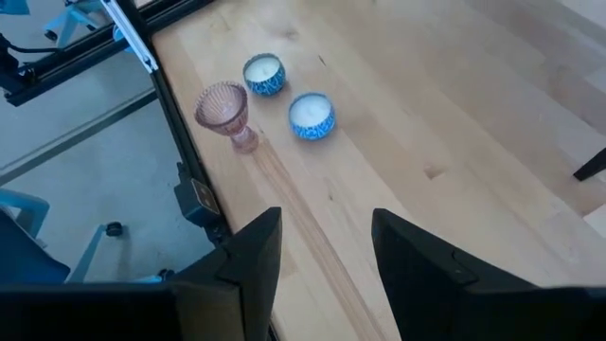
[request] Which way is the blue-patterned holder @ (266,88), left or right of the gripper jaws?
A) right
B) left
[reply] B)
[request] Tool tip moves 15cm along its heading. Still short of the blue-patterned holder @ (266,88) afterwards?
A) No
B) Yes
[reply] B)
